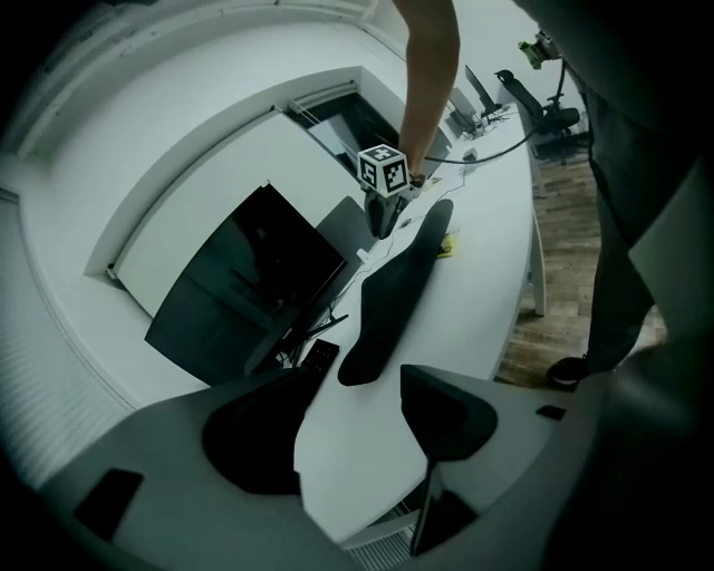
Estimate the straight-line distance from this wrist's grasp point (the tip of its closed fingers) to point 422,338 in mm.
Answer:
198

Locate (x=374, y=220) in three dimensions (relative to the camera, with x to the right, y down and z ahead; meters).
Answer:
(0.048, -0.165, 0.399)

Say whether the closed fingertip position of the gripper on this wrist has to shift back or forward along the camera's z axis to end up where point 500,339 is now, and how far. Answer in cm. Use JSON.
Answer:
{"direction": "forward", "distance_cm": 6.6}

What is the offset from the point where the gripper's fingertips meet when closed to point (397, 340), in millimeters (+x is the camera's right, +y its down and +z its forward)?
(74, 49, 198)

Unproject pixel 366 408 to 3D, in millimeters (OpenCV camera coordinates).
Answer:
(20, 212, 256)

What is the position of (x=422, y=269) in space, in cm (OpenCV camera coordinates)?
(14.4, -3.8, 34.5)

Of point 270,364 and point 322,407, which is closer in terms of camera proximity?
point 322,407

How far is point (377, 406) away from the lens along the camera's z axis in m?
0.244

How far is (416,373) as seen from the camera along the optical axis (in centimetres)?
7.8

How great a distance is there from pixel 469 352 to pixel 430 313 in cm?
10.7

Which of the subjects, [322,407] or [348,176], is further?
[348,176]

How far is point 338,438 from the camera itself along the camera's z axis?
24.3cm

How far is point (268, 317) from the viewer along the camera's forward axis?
0.476 metres

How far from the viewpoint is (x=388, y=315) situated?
30.9 centimetres

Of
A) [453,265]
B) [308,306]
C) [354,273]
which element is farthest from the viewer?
[354,273]

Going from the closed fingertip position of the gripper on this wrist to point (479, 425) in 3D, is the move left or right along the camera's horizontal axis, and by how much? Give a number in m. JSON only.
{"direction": "right", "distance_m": 0.030}

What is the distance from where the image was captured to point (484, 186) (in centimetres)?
40.9

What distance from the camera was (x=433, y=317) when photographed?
0.284 metres

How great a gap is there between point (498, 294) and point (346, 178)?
94.8cm

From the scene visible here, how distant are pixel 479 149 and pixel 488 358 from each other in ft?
3.453

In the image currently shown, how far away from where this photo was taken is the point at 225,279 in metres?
0.406

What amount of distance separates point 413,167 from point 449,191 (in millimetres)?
412

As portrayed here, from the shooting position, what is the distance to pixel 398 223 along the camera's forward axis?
75.2 cm

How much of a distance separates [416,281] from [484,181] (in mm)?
469

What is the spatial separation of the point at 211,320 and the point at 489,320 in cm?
63.5

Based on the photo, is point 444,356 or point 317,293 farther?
point 317,293

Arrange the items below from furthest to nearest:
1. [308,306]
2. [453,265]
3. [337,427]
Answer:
[308,306]
[453,265]
[337,427]
